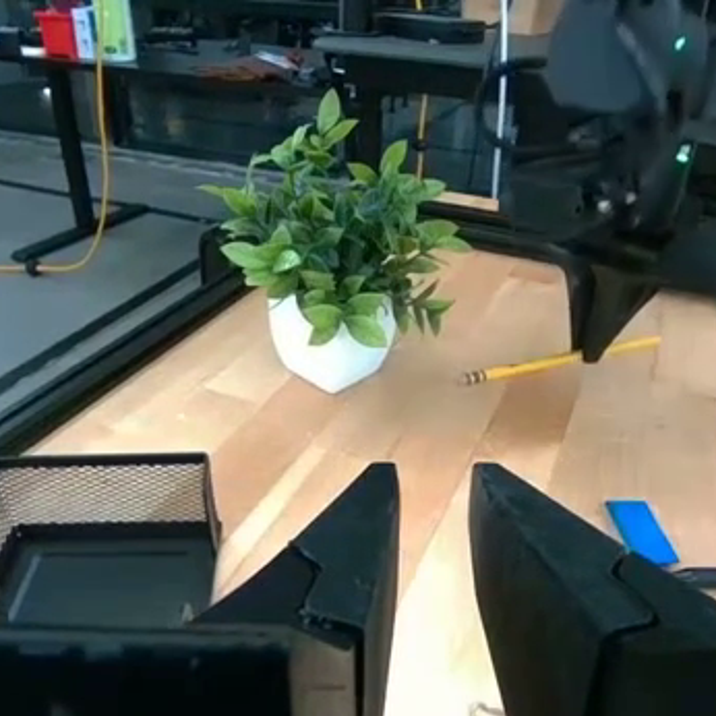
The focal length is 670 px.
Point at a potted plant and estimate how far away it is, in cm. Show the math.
Position in the image: (334, 245)
Edge pixels: (262, 286), (435, 180)
Apparent size = sqrt((435 - 262)^2 + (286 - 180)^2) = 203 px
Actual size ≈ 13.0 cm
Depth = focal length * actual size / apparent size = 670 * 13.0 / 203 = 42.9 cm
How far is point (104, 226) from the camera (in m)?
3.177
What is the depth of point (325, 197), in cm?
43.1
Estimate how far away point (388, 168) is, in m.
0.404
